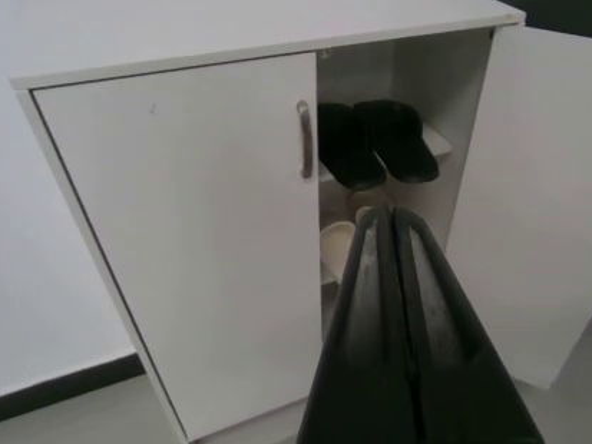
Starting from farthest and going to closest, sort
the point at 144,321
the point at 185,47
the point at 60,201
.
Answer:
the point at 60,201 > the point at 144,321 > the point at 185,47

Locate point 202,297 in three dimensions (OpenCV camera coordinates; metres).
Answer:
(-0.125, 0.103, 0.654)

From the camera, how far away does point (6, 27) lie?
2.252 ft

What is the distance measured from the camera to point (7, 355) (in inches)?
40.11

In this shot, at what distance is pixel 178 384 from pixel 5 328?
45.2cm

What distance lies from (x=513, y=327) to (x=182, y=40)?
741 millimetres

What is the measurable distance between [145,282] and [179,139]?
198mm

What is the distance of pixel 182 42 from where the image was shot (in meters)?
0.483

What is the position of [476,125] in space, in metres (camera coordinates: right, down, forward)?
(0.264, -0.142, 0.666)

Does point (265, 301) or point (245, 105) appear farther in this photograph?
point (265, 301)

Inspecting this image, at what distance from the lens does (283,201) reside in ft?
1.989

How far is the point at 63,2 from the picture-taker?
2.027 ft

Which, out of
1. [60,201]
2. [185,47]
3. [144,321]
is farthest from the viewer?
[60,201]

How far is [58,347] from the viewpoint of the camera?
3.433ft

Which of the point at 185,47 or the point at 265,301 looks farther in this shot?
the point at 265,301

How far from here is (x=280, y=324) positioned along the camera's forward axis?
754 mm

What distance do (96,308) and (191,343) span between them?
41.2 cm

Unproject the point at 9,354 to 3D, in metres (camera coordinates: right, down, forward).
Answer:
(-0.581, 0.273, 1.020)

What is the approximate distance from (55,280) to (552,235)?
896 millimetres

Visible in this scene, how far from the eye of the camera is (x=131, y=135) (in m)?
0.490

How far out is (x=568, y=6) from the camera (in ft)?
2.274

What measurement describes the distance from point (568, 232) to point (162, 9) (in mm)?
637

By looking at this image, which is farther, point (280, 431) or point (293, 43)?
point (280, 431)
